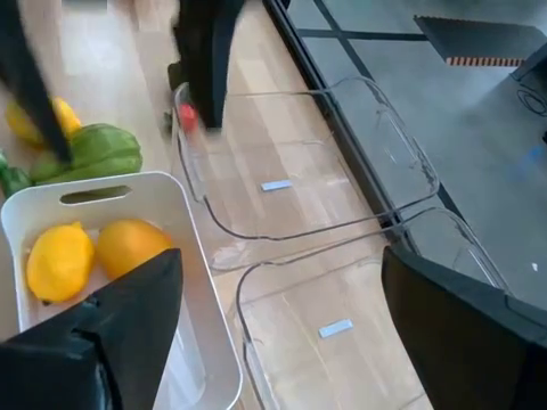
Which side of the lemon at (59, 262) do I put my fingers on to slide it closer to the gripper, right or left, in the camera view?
left
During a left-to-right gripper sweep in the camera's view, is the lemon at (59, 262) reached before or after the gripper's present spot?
before
